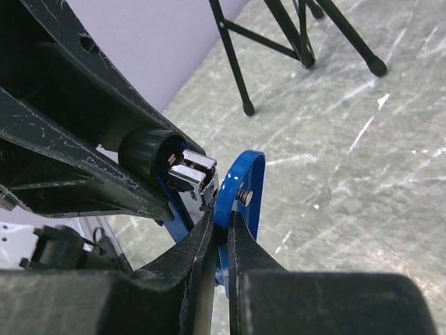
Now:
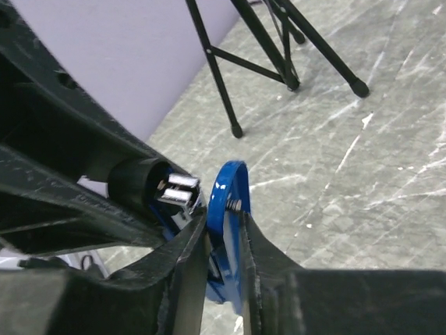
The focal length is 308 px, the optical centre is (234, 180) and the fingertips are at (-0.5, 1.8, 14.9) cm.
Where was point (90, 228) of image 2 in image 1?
[98, 193]
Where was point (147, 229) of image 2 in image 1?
[153, 199]
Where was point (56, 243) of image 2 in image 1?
[66, 205]
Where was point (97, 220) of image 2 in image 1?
[105, 185]
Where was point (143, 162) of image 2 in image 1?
[156, 132]
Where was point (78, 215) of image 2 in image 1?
[87, 177]
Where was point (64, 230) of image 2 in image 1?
[74, 193]
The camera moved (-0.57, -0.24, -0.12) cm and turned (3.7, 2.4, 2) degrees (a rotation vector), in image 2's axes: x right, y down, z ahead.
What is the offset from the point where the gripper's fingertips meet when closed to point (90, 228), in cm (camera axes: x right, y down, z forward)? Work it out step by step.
Same point in image 1: (98, 193)
Lens distortion: small
Corrected for the turn = (98, 193) rotated by (-3.7, -2.4, -2) degrees = (82, 219)
Shift in y = 219 - 228 = -9 px, too small to triangulate
Depth by eye: about 14.8 cm
Right of the camera = (x - centre x) * depth / focal length = (90 - 234) * 14.8 / 308 = -6.9 cm
Down from the camera = (y - centre y) * depth / focal length = (228 - 180) * 14.8 / 308 = 2.3 cm
From the fingertips = (right, down, depth) - fingertips = (-6.9, 2.3, 14.8) - (-0.5, 1.8, 14.9) = (-6.4, 0.5, -0.1) cm
Between the fingers? no
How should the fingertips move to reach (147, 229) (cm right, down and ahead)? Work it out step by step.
Same point in image 1: (153, 199)
Lens distortion: small
Corrected for the turn = (153, 199) rotated by (-3.7, -2.4, -2) degrees = (140, 223)
Shift in x = 140 - 147 = -7 px, too small to triangulate
Depth by eye: about 14.2 cm
Right of the camera = (x - centre x) * depth / focal length = (147 - 234) * 14.2 / 308 = -4.0 cm
Down from the camera = (y - centre y) * depth / focal length = (229 - 180) * 14.2 / 308 = 2.3 cm
From the fingertips = (right, down, depth) - fingertips = (-4.0, 2.3, 14.2) - (-0.5, 1.8, 14.9) = (-3.5, 0.5, -0.7) cm
Between the fingers? maybe
